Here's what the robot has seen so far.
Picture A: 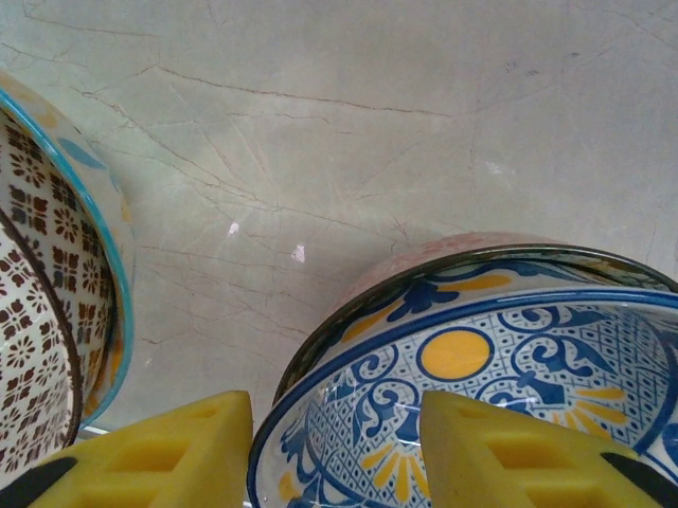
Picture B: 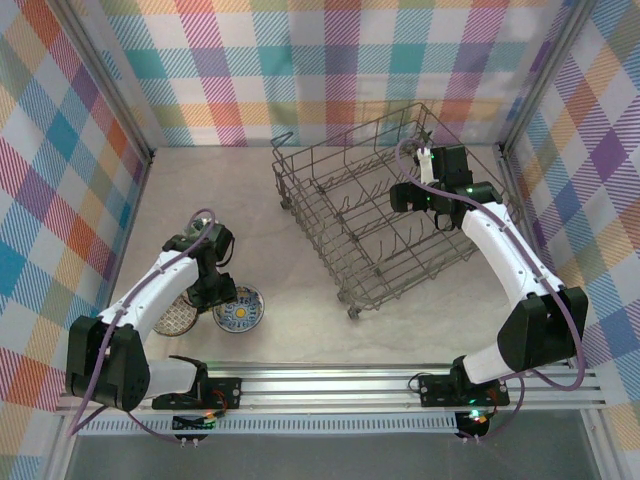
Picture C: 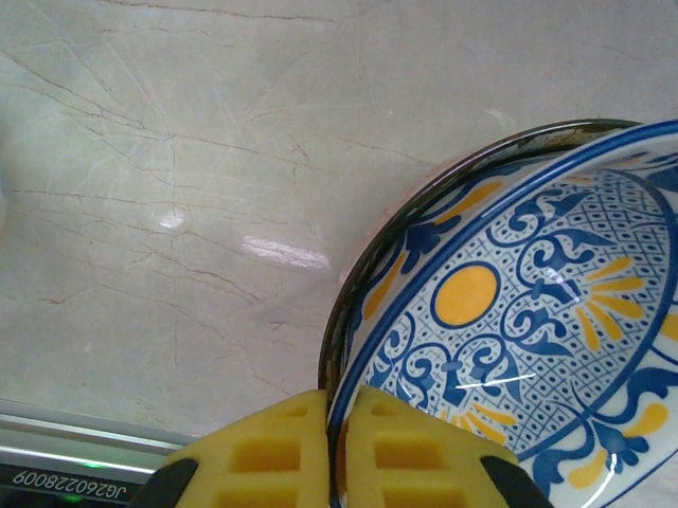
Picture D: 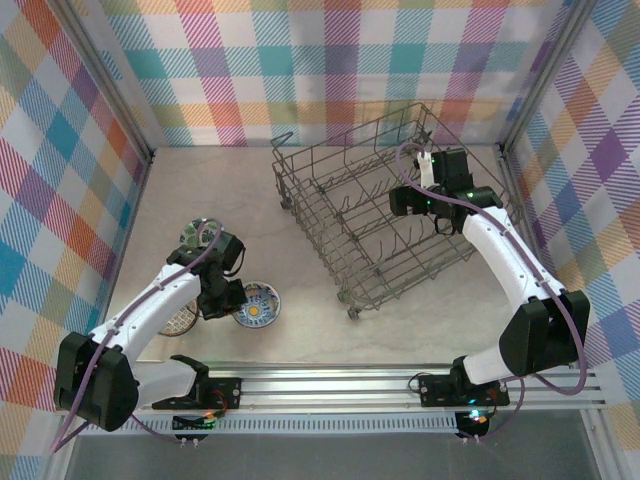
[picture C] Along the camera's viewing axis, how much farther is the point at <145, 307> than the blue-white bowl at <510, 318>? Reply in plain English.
The camera's distance to the point at <145, 307> is greater than its distance to the blue-white bowl at <510, 318> by 0.028 m.
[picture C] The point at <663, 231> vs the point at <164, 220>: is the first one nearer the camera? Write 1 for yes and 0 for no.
1
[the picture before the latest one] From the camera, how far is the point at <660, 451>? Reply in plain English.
In camera coordinates, the point at <660, 451> has a depth of 0.124 m.
